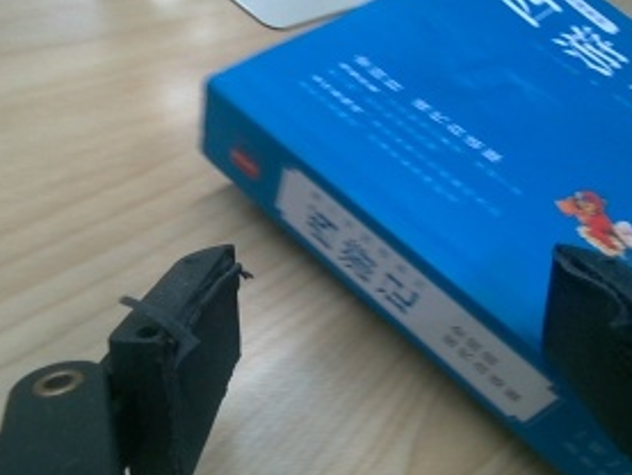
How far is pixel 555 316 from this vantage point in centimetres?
8.6

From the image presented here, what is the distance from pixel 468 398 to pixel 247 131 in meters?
0.099

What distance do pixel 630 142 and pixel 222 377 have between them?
14.6cm

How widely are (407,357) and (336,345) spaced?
0.022m

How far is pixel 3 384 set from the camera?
0.122 metres

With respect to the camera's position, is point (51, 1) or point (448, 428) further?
point (51, 1)

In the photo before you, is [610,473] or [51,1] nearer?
[610,473]

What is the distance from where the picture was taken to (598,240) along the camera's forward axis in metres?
0.126

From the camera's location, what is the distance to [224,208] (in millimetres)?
168

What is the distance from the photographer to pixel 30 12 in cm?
21.5

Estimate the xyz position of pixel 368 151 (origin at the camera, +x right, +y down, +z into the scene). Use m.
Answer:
(0.014, -0.023, 0.132)

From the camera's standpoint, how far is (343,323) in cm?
14.9

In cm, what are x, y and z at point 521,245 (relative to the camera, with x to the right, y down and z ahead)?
(5.2, 0.2, 12.1)

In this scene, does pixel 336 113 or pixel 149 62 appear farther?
pixel 149 62

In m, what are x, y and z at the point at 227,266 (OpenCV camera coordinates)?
(-0.016, 0.005, 0.091)

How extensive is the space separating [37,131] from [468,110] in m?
0.144

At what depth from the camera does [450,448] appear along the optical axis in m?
0.131

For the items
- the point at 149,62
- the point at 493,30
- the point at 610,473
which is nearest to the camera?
the point at 610,473

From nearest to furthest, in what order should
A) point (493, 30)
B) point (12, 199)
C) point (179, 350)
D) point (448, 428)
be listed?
point (179, 350) < point (448, 428) < point (12, 199) < point (493, 30)

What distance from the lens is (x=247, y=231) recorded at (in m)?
0.164

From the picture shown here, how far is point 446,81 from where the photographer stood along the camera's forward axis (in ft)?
0.508
